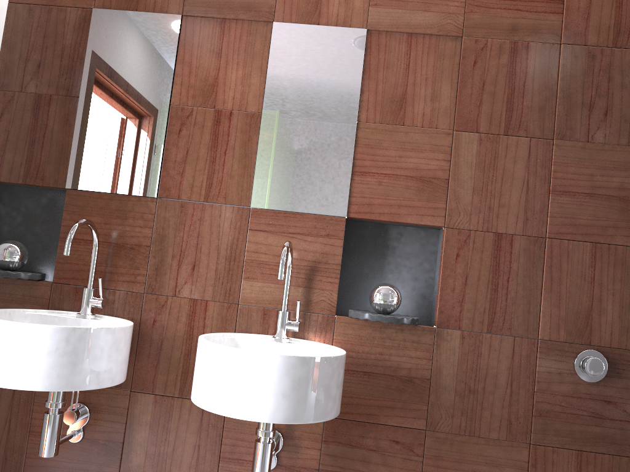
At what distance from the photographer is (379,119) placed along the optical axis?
1.79 m

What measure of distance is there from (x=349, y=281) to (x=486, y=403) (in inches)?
22.7

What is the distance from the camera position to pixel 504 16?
5.88ft

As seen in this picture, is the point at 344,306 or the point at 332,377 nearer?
the point at 332,377

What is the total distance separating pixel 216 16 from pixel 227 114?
13.5 inches

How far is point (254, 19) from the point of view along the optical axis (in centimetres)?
185

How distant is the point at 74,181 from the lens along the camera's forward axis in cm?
184

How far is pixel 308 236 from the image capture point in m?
1.77

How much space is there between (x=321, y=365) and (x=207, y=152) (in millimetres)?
837

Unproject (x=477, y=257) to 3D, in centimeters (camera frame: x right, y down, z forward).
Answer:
(52, 7, 173)

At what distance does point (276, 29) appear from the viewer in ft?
6.03

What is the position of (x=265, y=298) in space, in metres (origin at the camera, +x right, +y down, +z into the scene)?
(-0.16, 0.20, 1.76)

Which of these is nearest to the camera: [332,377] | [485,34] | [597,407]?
[332,377]

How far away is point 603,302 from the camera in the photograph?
5.53 feet

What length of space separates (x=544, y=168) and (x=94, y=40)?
1.57 meters

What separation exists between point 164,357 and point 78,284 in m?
0.38

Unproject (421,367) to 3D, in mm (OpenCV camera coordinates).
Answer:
(332, 411, 1708)

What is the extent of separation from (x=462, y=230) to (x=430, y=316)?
0.32 meters

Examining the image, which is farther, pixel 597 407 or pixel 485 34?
pixel 485 34

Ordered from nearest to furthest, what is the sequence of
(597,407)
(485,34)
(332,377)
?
(332,377), (597,407), (485,34)

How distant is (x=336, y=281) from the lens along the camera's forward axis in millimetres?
1751

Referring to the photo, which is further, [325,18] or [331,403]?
[325,18]

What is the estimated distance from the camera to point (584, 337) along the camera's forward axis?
66.1 inches
